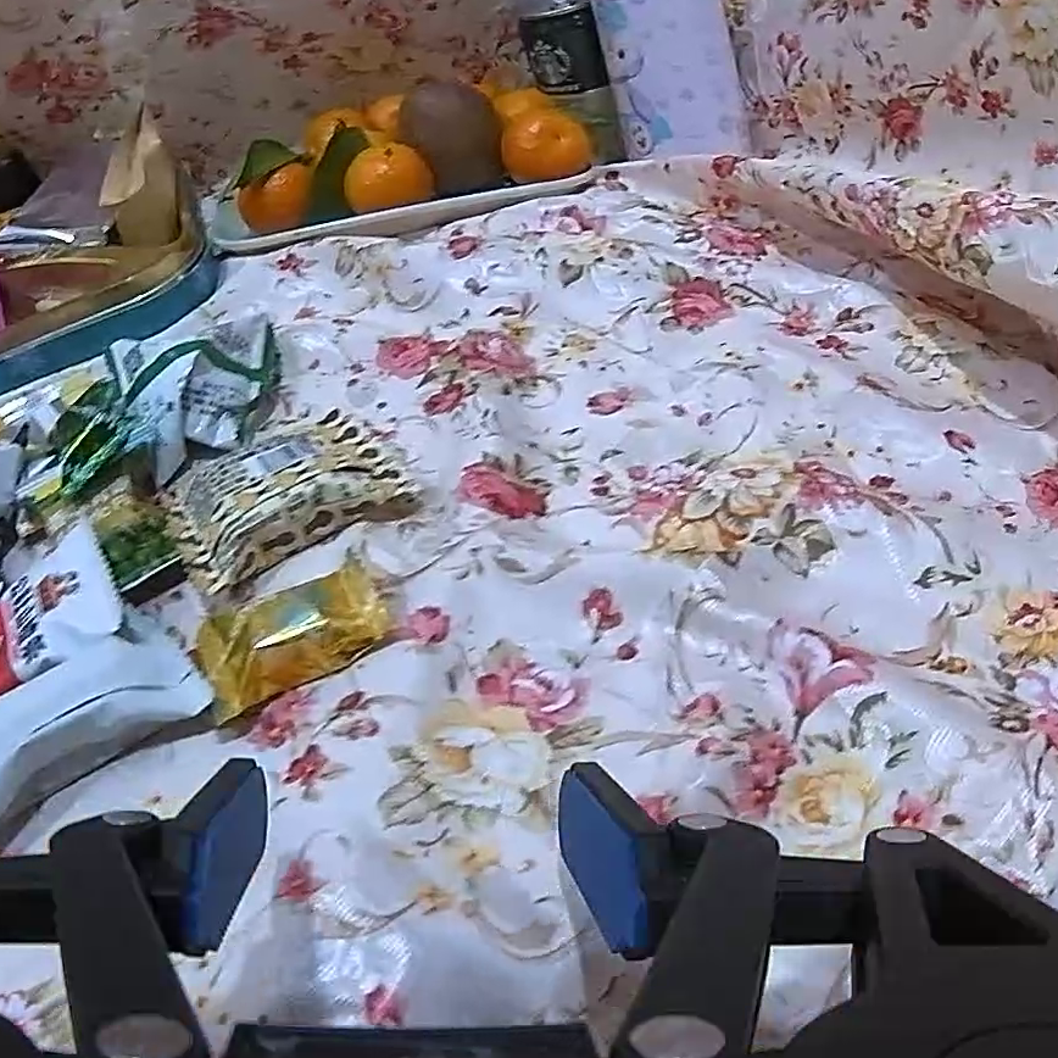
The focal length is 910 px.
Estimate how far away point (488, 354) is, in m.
0.320
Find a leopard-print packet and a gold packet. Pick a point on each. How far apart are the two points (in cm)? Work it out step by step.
Leopard-print packet: at (291, 488), depth: about 26.1 cm
Gold packet: at (291, 640), depth: about 22.6 cm
Offset in the image plane: about 4.1 cm
Depth offset = 26.1 - 22.6 = 3.5 cm
Total distance = sqrt(offset in the image plane^2 + depth offset^2) = sqrt(4.1^2 + 3.5^2) = 5.4 cm
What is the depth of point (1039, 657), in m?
0.186
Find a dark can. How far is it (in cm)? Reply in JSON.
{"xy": [558, 49], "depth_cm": 42.0}
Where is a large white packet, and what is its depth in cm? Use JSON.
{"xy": [63, 683], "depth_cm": 22.2}
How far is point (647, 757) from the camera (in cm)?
19.7
